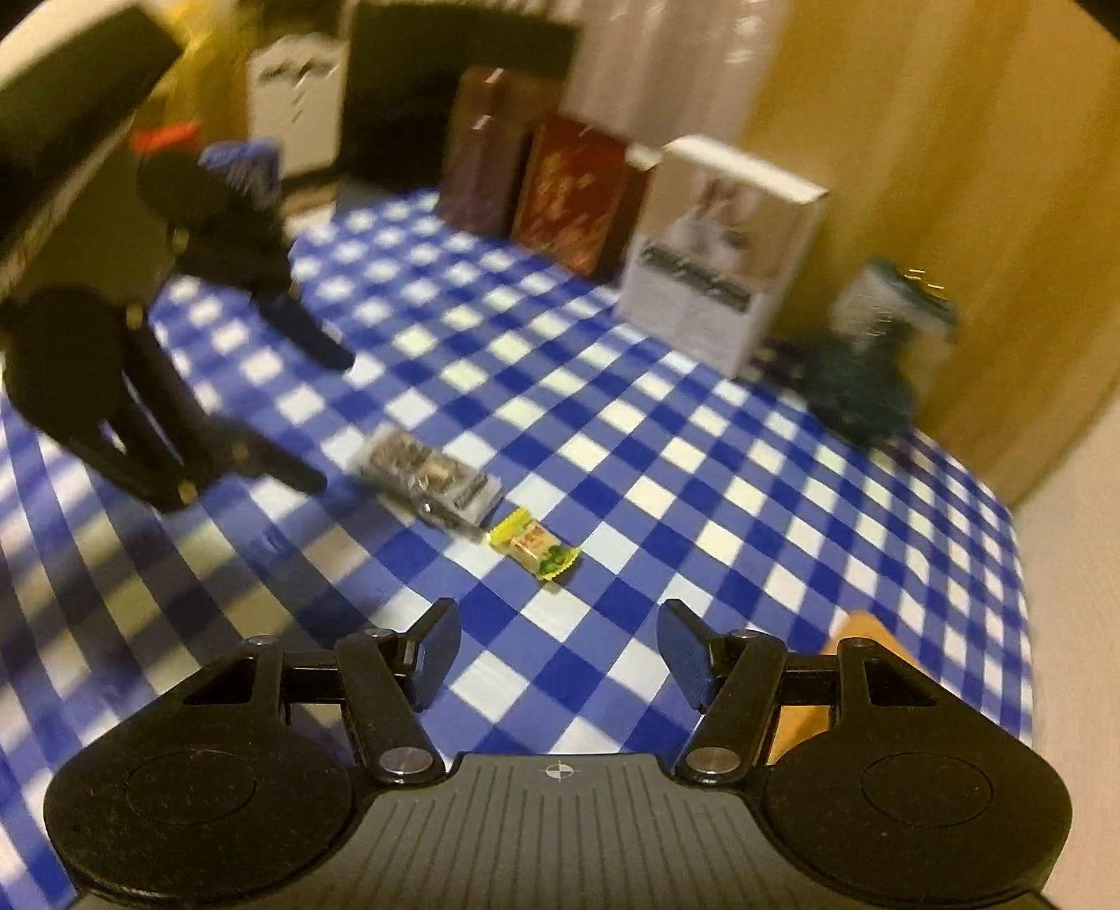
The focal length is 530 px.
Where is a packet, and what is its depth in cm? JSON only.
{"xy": [428, 484], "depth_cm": 28.2}
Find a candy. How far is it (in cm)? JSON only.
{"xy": [536, 550], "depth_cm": 27.7}
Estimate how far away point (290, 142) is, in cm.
106.0
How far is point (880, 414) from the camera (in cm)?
41.0
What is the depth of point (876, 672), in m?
0.07
